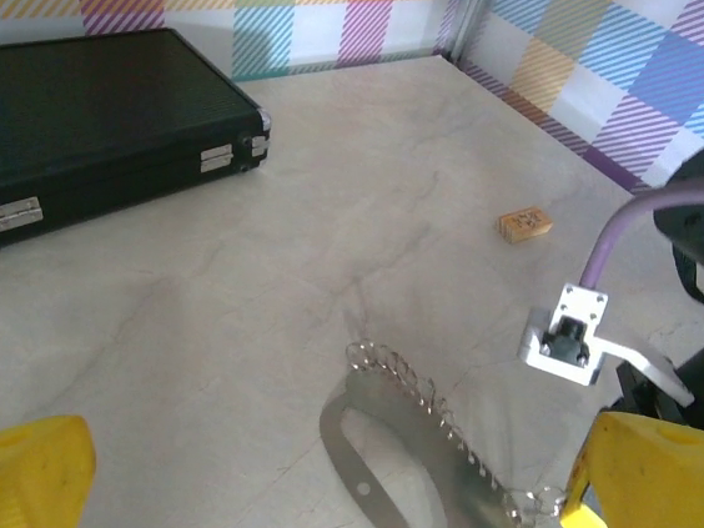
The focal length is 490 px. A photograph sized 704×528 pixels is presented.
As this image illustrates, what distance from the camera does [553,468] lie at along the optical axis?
360 millimetres

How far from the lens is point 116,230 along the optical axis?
16.30 inches

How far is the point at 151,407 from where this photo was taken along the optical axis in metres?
0.321

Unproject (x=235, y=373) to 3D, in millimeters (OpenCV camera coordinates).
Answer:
(-84, 79, 351)

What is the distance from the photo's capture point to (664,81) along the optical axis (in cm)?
65.8

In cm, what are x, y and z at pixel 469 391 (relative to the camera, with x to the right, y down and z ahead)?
(9.2, 10.0, 38.8)

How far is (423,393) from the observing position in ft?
1.238

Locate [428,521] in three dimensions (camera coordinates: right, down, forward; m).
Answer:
(0.049, 0.164, 0.314)

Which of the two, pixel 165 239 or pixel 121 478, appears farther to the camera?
pixel 165 239

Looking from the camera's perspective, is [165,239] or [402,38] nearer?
[165,239]

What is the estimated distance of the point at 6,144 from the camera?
1.178ft

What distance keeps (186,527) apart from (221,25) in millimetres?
548

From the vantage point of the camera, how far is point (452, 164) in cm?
60.6

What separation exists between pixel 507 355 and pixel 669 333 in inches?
7.51

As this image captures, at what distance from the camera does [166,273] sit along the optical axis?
39.6cm

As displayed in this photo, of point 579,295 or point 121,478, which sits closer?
point 579,295

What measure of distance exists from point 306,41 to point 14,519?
707mm

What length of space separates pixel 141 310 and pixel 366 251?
0.206 metres

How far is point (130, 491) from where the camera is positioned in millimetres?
285

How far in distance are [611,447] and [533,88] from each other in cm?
82.5

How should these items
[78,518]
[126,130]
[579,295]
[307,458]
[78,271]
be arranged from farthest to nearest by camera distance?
[126,130], [78,271], [307,458], [579,295], [78,518]

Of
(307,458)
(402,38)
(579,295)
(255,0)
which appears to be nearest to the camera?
(579,295)

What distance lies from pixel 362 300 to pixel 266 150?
0.188 meters
